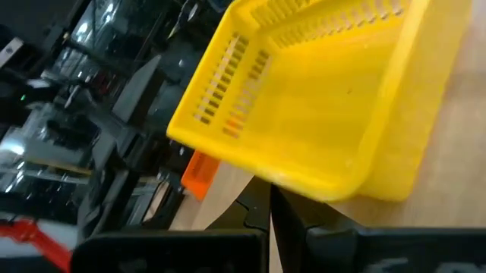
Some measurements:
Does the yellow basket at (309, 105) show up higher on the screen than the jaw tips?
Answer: yes
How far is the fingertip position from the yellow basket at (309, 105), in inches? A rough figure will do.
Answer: 3 inches
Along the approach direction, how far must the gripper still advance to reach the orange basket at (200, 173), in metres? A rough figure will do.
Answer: 0.35 metres
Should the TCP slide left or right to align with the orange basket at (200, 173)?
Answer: left
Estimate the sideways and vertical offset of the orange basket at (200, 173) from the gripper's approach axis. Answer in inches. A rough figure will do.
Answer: left by 4 inches and down by 7 inches
